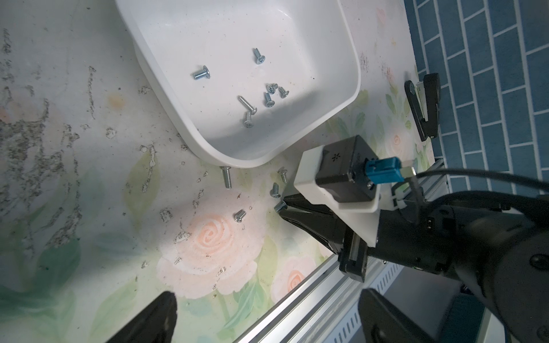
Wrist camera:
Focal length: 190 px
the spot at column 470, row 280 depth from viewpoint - 130 mm
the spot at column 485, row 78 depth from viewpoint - 486 mm
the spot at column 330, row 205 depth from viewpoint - 138 mm
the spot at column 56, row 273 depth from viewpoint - 138 mm
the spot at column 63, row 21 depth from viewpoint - 148 mm
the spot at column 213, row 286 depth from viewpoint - 199 mm
